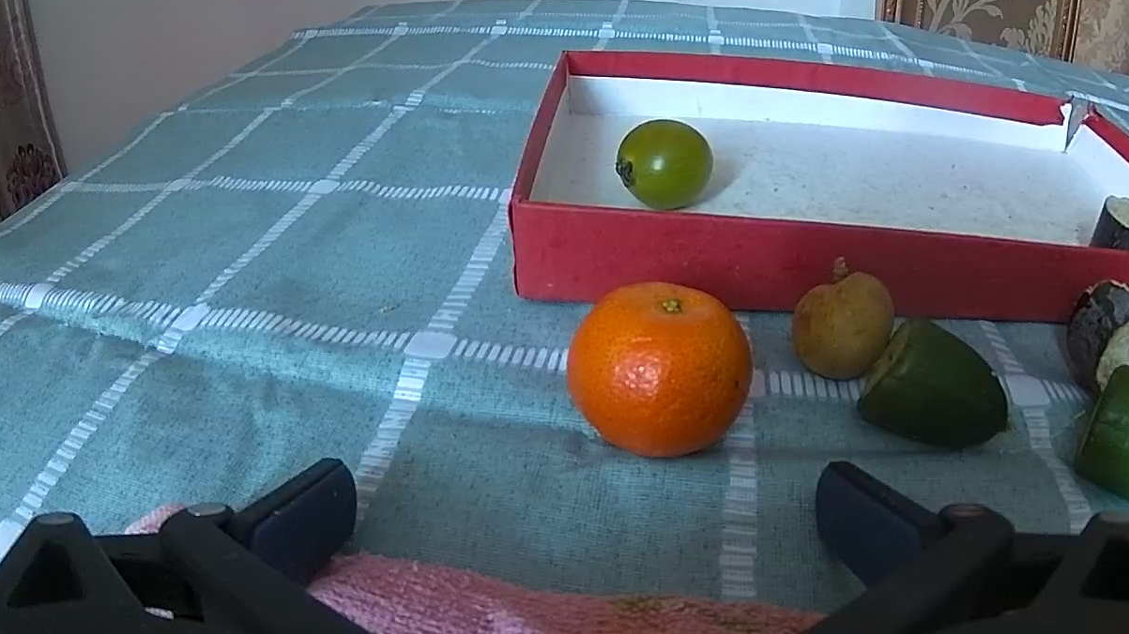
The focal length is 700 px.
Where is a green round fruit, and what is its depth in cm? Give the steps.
Pixel: (663, 164)
Edge pixels: (623, 137), (704, 190)
Size in pixels = sqrt((704 - 623)**2 + (190 - 137)**2) = 97 px
Physical size ~ 3.7 cm
Depth = focal length * physical size / size in pixels = 700 * 3.7 / 97 = 26.7 cm
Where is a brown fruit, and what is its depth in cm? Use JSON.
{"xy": [841, 327], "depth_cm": 17.9}
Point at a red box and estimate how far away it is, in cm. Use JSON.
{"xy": [793, 259], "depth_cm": 20.1}
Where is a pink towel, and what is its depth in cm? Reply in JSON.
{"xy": [569, 605], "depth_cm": 12.3}
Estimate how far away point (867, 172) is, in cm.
31.3
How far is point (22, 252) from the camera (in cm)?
25.5
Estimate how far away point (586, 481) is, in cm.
16.0
